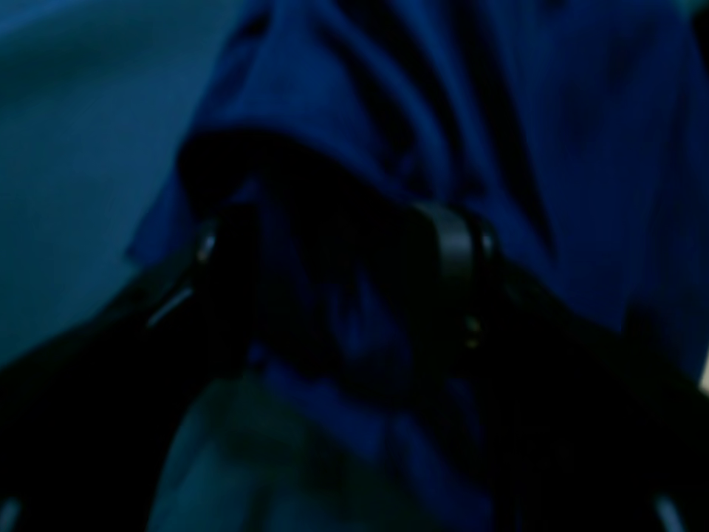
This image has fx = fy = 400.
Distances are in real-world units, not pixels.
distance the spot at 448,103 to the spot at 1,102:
17 centimeters
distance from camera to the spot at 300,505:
17 centimeters
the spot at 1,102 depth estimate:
16 centimeters
